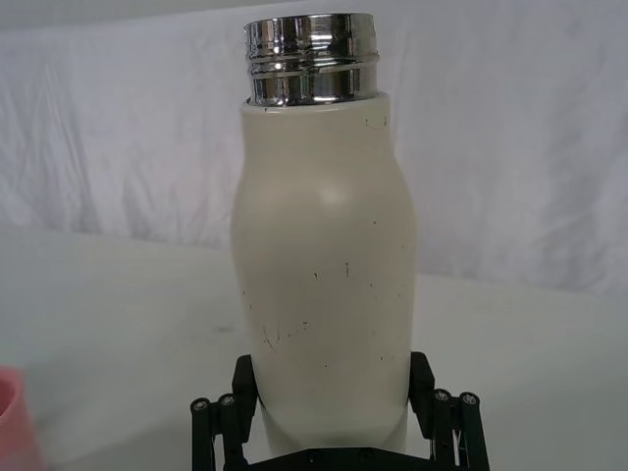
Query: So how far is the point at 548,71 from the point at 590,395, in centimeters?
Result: Looks like 31.6 cm.
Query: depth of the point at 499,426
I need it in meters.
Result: Around 0.265 m.
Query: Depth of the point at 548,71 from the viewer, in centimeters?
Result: It's 39.9 cm away.
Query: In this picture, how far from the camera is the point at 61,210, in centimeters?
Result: 70.5 cm or so.
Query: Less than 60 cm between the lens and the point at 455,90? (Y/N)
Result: Y.
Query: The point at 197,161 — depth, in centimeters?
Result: The camera is 57.3 cm from the point at 197,161.
